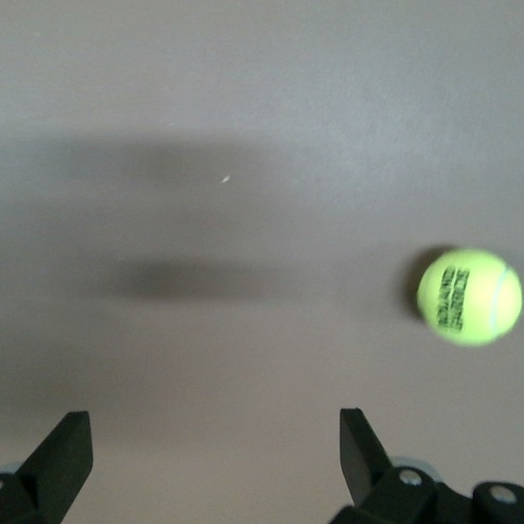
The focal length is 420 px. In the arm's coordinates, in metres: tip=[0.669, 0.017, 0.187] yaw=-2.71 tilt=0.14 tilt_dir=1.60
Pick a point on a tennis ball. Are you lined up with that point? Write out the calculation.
Tennis ball: pixel (471, 292)
Going straight down, the gripper lands at: (240, 281)
Error right in the picture ≈ 0.159 m
Error up in the picture ≈ 0.009 m (measured in the arm's xy plane; from this camera angle, the point appears below the landing spot)
Picture right, in the arm's axes = (cos(yaw), sin(yaw)) = (cos(-2.71), sin(-2.71)) = (-0.908, -0.418)
Picture up, in the arm's axes = (-sin(yaw), cos(yaw)) = (0.418, -0.908)
Move = error right × picture right + error up × picture up = 0.159 × (-0.908, -0.418) + 0.009 × (0.418, -0.908) = (-0.141, -0.075) m
Goal = tip + move = (0.669, 0.017) + (-0.141, -0.075) = (0.528, -0.058) m
Length of the move = √((-0.141)² + (-0.075)²) = 0.160 m
Lined up (within 0.02 m)? 0.160 ≥ 0.02, so no
